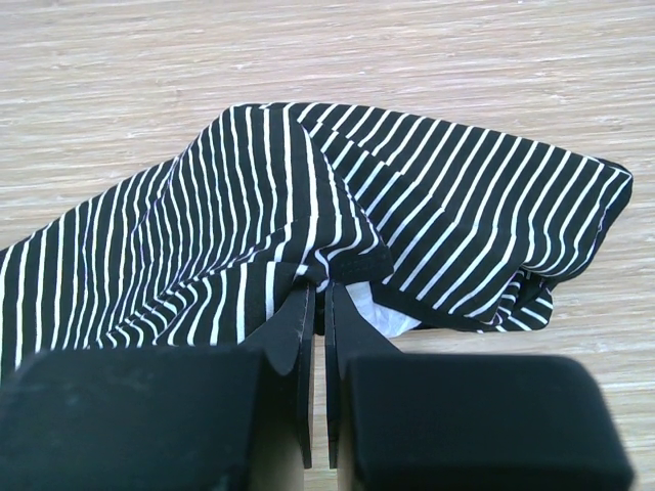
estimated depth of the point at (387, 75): 32.5 cm
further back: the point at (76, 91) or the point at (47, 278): the point at (76, 91)
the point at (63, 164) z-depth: 30.6 cm
